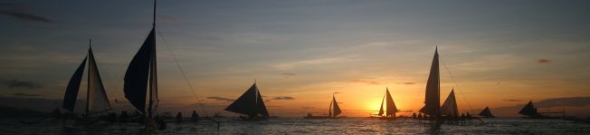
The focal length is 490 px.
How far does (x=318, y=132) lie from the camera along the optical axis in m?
61.7

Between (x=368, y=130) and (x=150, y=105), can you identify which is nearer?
(x=150, y=105)

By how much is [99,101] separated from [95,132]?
6.04m

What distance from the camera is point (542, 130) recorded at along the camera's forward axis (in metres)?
68.1

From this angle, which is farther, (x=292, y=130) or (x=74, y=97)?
(x=292, y=130)

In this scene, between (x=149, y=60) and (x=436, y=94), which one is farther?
(x=436, y=94)

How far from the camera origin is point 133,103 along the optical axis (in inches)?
1569

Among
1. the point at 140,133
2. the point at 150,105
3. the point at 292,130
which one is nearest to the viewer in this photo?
the point at 150,105

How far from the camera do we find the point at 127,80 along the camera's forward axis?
39875 millimetres

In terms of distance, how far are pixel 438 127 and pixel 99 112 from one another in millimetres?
48383

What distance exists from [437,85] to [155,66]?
48.5m

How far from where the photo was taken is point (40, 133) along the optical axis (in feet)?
167

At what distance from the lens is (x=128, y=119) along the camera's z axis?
59344 mm

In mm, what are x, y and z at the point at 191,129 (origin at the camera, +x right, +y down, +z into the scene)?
(-14470, 8593, 68625)

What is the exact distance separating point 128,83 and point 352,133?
28.6 metres

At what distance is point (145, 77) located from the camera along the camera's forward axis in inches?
1540

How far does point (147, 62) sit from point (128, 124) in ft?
136

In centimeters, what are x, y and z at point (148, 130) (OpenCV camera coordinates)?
(-1241, 538, 4172)

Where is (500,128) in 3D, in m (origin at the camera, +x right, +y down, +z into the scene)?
(32.81, 9.66, 78.31)

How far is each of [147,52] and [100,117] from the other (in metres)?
28.8

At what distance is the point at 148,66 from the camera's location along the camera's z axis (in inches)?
1519

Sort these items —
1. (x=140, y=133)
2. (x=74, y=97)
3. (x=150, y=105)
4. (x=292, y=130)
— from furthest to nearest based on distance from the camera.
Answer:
(x=292, y=130)
(x=74, y=97)
(x=140, y=133)
(x=150, y=105)

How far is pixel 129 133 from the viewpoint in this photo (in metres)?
49.9
